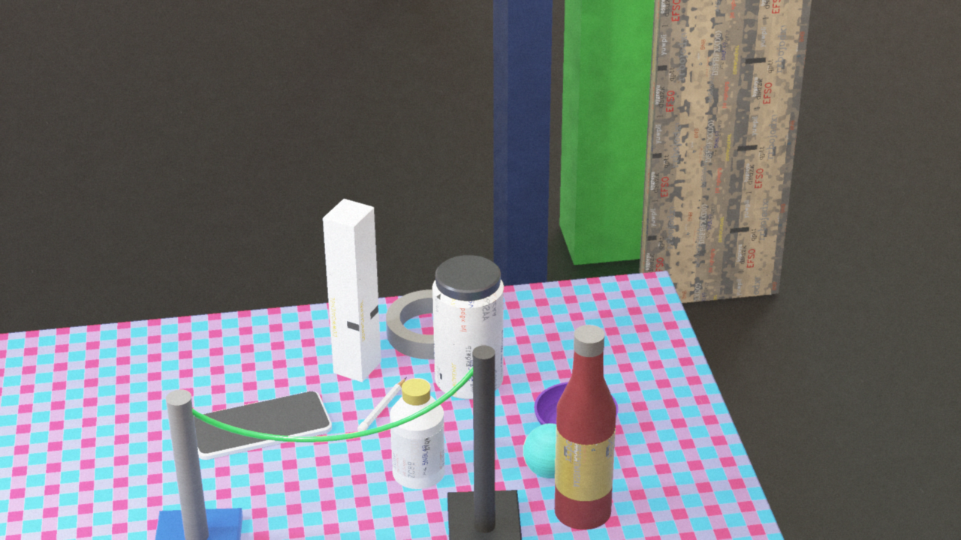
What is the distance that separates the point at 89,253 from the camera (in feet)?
12.260

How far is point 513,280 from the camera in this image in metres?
3.384

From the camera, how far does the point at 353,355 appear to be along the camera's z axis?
1.990m

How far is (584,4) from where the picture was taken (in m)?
3.341

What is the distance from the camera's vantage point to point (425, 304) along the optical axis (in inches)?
83.03

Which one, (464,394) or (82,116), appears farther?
(82,116)

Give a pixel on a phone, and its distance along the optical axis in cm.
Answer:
(262, 419), 193.9 cm

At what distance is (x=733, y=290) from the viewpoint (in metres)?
3.571

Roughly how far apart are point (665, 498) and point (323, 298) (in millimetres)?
1838

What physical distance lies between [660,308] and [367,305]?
1.252ft

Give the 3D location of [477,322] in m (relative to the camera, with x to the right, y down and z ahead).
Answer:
(-0.003, 0.058, 1.913)

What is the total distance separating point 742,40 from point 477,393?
1730 millimetres

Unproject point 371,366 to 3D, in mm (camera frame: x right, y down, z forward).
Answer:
(-127, 112, 2017)

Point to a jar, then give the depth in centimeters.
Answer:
[466,319], 190.8 centimeters

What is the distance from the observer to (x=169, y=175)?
4000 mm

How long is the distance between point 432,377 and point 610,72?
1544 mm

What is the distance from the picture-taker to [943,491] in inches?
121.88

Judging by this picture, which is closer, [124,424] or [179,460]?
[179,460]
